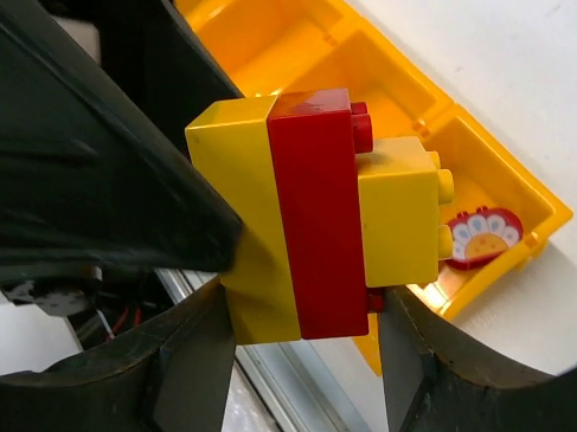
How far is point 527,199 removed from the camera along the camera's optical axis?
12.55 inches

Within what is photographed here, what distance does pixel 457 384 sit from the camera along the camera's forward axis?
6.0 cm

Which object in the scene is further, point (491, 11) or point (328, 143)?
point (491, 11)

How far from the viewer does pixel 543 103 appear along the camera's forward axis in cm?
40.0

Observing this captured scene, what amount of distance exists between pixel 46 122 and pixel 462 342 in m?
0.094

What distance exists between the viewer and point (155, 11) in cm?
16.5

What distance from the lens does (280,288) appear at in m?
0.122

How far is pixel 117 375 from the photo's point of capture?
70mm

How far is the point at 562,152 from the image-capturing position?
382 mm

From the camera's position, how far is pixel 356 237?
11.3 cm

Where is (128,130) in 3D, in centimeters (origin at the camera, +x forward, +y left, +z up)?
(9.8, 3.3, 1.7)

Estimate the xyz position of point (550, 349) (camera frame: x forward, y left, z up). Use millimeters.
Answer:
(342, -203, -104)

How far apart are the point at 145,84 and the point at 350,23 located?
277mm

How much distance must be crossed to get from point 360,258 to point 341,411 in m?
0.316

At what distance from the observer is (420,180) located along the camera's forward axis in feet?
0.348

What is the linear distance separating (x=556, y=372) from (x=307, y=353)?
203 millimetres

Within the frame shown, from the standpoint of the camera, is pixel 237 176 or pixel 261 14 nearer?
pixel 237 176

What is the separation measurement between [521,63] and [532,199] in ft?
0.572

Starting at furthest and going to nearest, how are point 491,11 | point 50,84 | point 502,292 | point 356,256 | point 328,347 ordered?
1. point 491,11
2. point 328,347
3. point 502,292
4. point 356,256
5. point 50,84

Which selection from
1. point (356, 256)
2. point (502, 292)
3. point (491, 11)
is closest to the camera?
point (356, 256)

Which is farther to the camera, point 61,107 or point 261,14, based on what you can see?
point 261,14

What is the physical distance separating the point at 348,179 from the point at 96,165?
0.055 m

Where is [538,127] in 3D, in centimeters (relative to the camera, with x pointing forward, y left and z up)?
(39.5, -22.1, 7.9)
